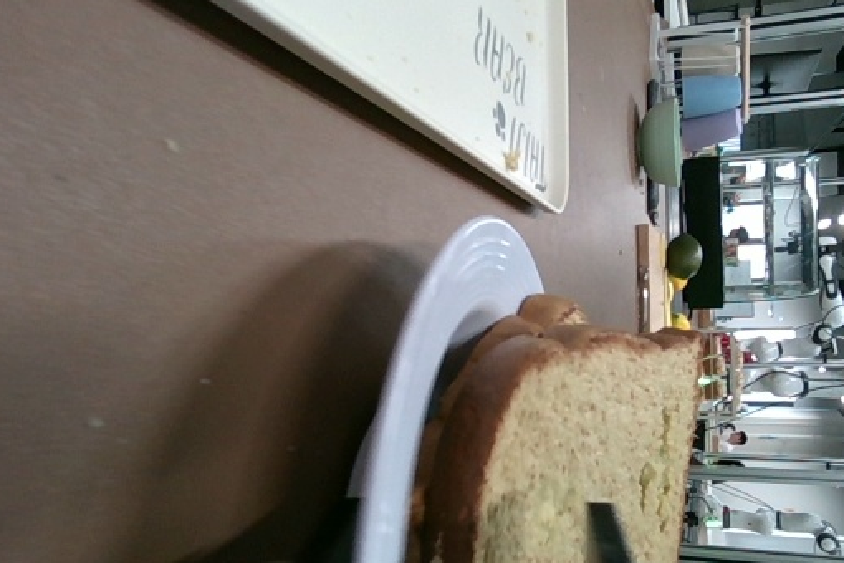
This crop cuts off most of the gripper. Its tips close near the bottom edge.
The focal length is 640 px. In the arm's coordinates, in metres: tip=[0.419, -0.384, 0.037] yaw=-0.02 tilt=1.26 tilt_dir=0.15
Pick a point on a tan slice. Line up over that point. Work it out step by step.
Tan slice: at (560, 487)
Where the gripper would land: (476, 554)
Gap right in the image ≈ 0.026 m
Gap up in the image ≈ 0.013 m
Image right, in the arm's axes = (cos(yaw), sin(yaw)) = (cos(-0.02), sin(-0.02)) = (1.000, -0.020)
Image up, in the arm's axes = (-sin(yaw), cos(yaw)) = (0.020, 1.000)
Move = gap right · image right + gap up · image up = 0.026 · (1.000, -0.020) + 0.013 · (0.020, 1.000) = (0.026, 0.012) m
Target = tip + move = (0.419, -0.384) + (0.026, 0.012) = (0.445, -0.372) m
Distance to move = √(0.026² + 0.012²) = 0.029 m
Lined up to begin with (within 0.02 m)? 0.029 ≥ 0.02, so no
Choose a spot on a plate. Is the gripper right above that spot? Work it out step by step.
Plate: at (398, 454)
Where the gripper would land: (476, 554)
Gap right in the image ≈ -0.040 m
Gap up in the image ≈ 0.031 m
Image right, in the arm's axes = (cos(yaw), sin(yaw)) = (cos(-0.02), sin(-0.02)) = (1.000, -0.020)
Image up, in the arm's axes = (-sin(yaw), cos(yaw)) = (0.020, 1.000)
Move = gap right · image right + gap up · image up = -0.040 · (1.000, -0.020) + 0.031 · (0.020, 1.000) = (-0.039, 0.032) m
Target = tip + move = (0.419, -0.384) + (-0.039, 0.032) = (0.380, -0.352) m
Distance to move = √((-0.039)² + 0.032²) = 0.050 m
Lined up (within 0.02 m)? 0.050 ≥ 0.02, so no
